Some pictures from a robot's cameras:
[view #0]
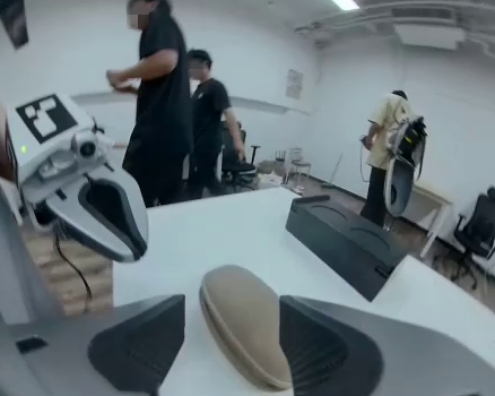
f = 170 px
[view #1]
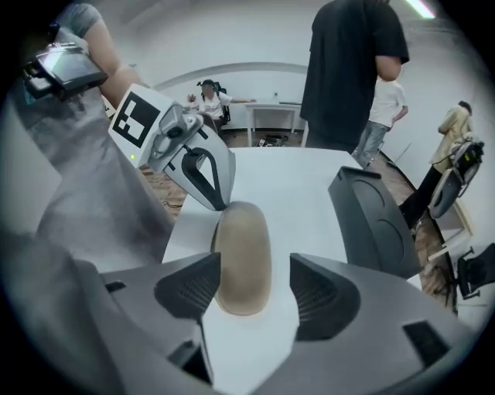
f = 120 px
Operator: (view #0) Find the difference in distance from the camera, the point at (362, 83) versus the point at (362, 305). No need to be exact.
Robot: Depth difference is 2302mm.
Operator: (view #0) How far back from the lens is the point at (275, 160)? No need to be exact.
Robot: Somewhere near 3580mm.
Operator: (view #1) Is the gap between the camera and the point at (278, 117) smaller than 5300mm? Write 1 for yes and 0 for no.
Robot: 1
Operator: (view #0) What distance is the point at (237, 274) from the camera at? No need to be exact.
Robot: Estimated at 189mm.
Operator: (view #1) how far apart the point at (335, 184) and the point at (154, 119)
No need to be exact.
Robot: The distance is about 351mm.
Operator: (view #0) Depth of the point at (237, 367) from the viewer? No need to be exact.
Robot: Close to 134mm.
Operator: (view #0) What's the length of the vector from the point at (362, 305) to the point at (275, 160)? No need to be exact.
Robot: It's about 3516mm.
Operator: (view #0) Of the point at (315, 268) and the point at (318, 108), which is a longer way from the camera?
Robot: The point at (318, 108) is the more distant one.
